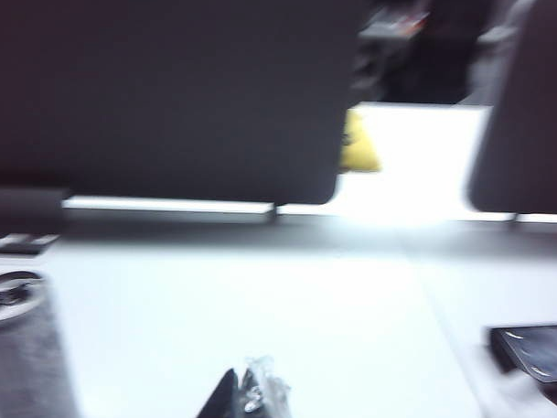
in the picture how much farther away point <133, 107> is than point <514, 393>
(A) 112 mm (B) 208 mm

B

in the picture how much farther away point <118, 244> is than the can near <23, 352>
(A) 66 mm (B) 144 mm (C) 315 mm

C

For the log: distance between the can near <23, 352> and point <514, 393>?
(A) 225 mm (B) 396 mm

B

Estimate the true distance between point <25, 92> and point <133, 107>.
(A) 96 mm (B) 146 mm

B

